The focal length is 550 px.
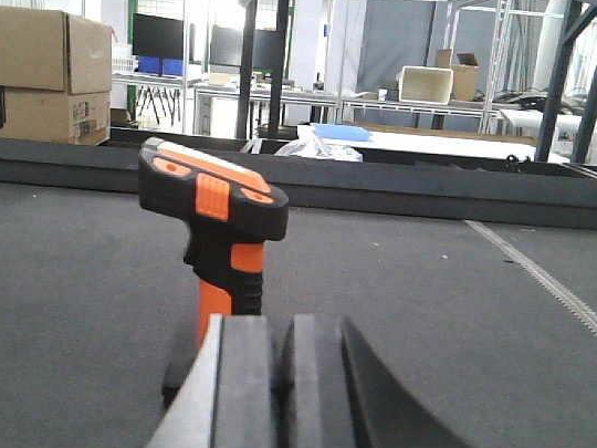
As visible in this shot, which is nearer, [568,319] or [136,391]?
[136,391]

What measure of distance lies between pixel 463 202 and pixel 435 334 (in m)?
0.471

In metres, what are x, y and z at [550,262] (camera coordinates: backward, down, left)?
(-0.782, 0.054, -0.349)

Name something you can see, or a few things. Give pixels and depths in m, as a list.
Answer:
- scanner gun (215, 225): 0.351 m

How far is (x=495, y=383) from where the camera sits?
46.9 cm

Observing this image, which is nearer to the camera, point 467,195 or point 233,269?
point 233,269

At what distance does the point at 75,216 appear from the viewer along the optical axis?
0.804 meters

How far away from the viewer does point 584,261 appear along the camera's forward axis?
799 millimetres

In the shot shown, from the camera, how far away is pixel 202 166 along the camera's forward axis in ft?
1.147

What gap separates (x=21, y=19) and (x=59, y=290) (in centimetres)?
56.8

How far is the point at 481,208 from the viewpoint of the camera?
0.967m

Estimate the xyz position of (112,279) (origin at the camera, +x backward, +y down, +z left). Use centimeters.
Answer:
(-59.8, 6.1, 20.4)

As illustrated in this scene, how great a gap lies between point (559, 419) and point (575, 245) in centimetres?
51.4

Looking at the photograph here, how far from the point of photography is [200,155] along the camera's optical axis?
1.189 ft

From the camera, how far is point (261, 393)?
9.1 cm

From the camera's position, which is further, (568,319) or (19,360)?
(568,319)

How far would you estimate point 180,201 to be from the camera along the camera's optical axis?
1.113 ft

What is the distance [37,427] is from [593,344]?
0.496m
